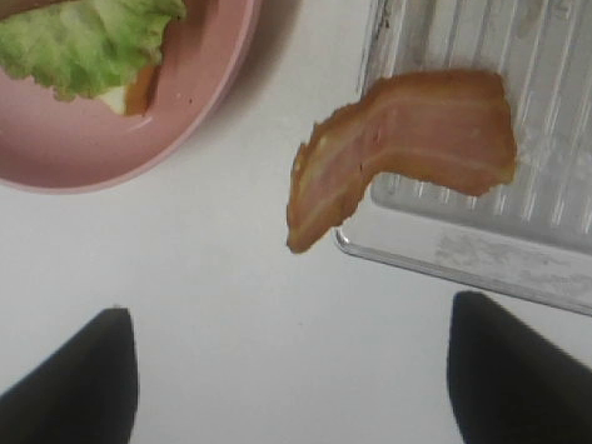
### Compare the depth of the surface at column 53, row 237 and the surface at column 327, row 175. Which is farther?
the surface at column 53, row 237

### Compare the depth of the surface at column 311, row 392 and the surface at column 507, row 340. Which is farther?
the surface at column 311, row 392

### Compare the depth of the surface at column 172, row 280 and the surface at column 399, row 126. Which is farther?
the surface at column 172, row 280

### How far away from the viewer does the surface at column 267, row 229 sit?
29.3 centimeters

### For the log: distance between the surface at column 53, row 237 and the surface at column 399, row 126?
18.8 centimeters

